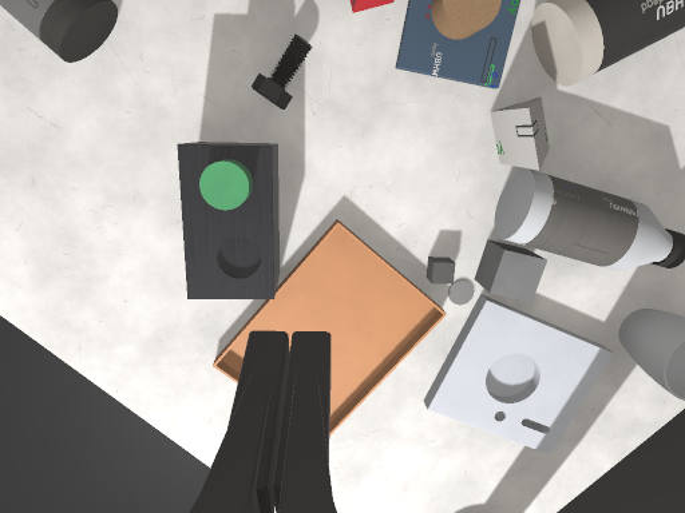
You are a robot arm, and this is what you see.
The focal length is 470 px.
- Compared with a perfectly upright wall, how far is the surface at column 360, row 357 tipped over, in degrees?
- 90°
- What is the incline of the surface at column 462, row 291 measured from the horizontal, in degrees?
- 0°
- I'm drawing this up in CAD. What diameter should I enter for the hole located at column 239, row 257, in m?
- 0.03 m
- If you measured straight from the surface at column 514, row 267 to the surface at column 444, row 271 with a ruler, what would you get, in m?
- 0.05 m
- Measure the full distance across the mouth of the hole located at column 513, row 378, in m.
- 0.05 m
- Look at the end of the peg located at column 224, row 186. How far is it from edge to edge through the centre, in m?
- 0.03 m
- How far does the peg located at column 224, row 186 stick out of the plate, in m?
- 0.02 m
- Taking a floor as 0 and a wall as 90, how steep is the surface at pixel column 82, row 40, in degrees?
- 90°
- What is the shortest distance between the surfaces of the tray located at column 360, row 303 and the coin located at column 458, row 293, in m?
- 0.01 m
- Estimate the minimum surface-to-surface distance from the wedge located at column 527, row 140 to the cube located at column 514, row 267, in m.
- 0.06 m
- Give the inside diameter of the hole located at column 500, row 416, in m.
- 0.01 m
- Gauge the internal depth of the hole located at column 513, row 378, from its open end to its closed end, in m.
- 0.01 m
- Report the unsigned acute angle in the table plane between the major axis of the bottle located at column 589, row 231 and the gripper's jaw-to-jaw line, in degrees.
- 15°
